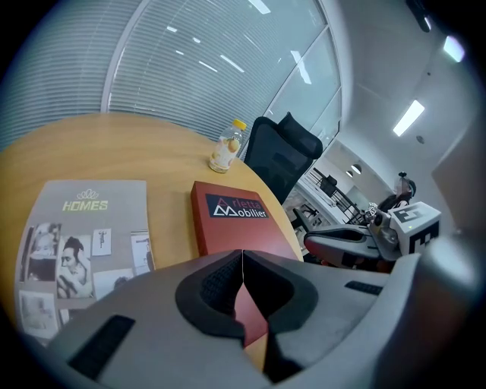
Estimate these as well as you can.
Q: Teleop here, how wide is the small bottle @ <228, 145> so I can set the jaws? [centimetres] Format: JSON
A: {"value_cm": 6.3}
